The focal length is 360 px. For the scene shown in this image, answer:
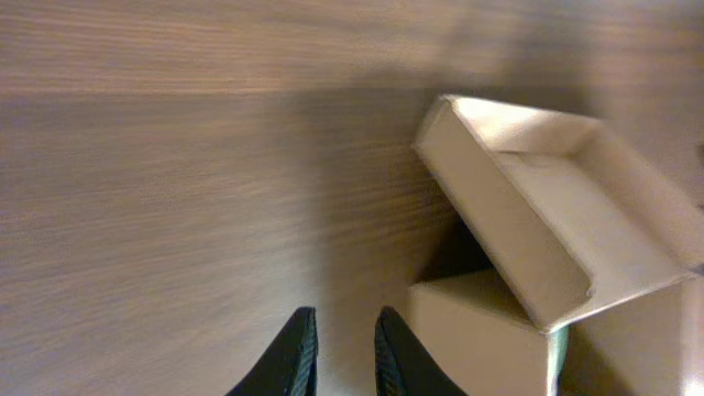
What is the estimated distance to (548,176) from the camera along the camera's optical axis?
0.296m

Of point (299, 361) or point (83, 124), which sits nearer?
point (299, 361)

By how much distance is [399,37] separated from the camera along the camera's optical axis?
9.45 inches

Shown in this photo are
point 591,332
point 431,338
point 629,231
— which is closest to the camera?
point 431,338

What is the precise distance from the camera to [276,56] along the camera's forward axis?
198 mm

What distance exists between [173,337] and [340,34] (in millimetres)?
192

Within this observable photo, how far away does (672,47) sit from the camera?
47.0 cm

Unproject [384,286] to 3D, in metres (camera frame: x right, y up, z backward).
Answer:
(0.021, -0.060, -0.244)

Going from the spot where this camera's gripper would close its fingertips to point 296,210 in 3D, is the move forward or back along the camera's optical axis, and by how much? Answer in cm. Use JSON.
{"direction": "forward", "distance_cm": 11.3}

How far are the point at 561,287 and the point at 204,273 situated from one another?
181mm

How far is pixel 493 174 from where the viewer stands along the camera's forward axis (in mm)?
202

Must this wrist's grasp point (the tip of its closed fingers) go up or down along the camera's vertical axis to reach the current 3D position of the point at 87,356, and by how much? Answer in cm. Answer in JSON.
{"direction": "down", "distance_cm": 3.8}

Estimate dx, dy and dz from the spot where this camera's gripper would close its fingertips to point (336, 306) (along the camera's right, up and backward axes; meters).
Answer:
(-0.010, -0.034, -0.130)

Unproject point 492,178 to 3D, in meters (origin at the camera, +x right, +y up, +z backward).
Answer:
(0.079, 0.012, -0.203)

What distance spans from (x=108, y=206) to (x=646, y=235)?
0.379m

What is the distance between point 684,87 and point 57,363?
2.380 feet

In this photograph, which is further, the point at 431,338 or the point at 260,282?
the point at 431,338

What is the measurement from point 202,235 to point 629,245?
0.987 ft

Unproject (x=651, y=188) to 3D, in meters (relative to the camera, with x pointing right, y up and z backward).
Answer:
(0.252, 0.009, -0.298)

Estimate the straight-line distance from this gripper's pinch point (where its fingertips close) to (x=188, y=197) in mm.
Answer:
121

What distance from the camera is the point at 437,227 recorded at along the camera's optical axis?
266 mm

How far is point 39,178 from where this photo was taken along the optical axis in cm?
14.8

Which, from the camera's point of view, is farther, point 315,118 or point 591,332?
point 591,332

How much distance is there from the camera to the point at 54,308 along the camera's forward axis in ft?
0.502

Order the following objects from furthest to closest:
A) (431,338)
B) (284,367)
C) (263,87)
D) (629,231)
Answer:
(629,231), (431,338), (263,87), (284,367)

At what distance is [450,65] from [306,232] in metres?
0.165

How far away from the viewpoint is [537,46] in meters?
0.319
